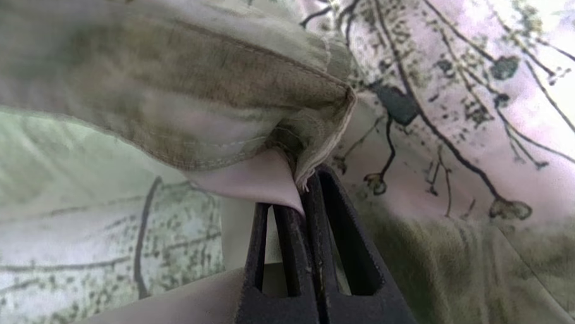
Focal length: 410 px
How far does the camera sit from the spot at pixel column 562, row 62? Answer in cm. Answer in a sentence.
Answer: The distance from the camera to the spot at pixel column 562, row 62 is 13.0 cm.
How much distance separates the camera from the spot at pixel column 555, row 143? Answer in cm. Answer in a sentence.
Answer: The camera is separated from the spot at pixel column 555, row 143 by 13.0 cm.
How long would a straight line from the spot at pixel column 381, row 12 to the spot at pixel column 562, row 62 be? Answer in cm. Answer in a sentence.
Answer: In the real scene, the spot at pixel column 381, row 12 and the spot at pixel column 562, row 62 are separated by 6.2 cm, point to point.
